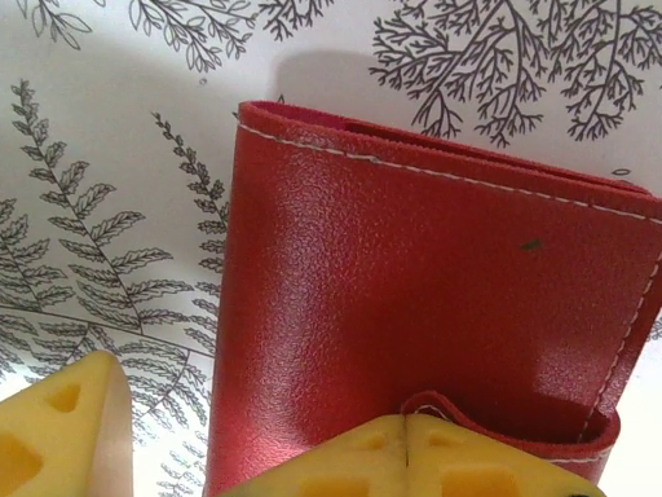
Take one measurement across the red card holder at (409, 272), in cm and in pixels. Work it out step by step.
Physical size ≈ 7.5 cm
Edge pixels: (221, 301), (644, 342)
Apparent size = √((644 − 221)² + (342 − 301)²) = 425 px
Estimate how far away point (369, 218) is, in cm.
7.9
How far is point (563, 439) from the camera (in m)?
0.093
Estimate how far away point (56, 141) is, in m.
0.102
